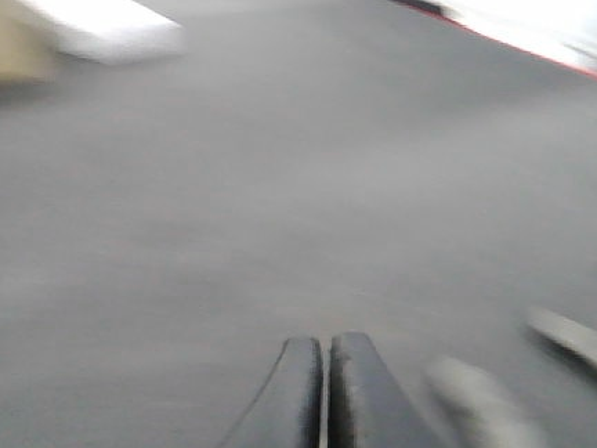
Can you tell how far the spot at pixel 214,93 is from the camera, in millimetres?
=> Somewhere near 937 millimetres.
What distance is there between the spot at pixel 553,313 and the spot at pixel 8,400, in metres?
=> approx 0.394 metres
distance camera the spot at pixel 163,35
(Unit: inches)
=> I'd say 43.7 inches.
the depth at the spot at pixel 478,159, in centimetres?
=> 77.3 centimetres.
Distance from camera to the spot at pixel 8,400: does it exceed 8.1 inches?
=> yep
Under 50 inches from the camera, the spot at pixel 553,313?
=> yep
